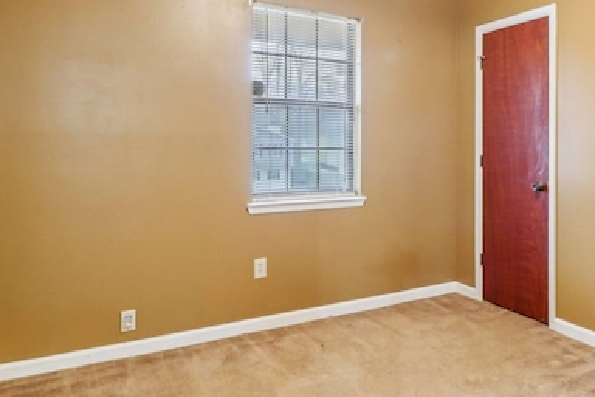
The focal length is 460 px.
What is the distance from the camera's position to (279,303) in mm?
3392

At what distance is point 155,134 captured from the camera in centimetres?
300

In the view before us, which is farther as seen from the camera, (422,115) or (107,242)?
(422,115)

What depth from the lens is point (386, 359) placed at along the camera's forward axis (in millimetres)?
2788

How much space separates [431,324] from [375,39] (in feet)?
7.22

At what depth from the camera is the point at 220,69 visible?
10.2 ft

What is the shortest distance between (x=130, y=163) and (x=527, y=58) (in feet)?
9.17

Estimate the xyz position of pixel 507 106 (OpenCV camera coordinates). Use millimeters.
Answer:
(1631, -714, 3317)

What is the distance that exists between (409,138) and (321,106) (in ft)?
2.72

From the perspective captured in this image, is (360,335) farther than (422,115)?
No

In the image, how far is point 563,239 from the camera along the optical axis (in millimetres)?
2941

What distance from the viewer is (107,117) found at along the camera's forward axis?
2.90m

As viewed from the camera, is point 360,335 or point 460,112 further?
point 460,112

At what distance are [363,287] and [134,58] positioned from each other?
2.27 m

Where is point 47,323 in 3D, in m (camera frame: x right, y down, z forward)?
(-1.35, 0.67, 2.89)

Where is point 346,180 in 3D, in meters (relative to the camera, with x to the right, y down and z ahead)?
(0.40, -0.14, 3.60)

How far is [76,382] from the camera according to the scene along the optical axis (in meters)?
2.77

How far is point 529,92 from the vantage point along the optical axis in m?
3.12

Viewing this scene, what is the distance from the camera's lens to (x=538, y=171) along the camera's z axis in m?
3.09

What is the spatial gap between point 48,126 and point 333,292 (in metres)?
2.12

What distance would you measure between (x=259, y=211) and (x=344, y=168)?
30.2 inches
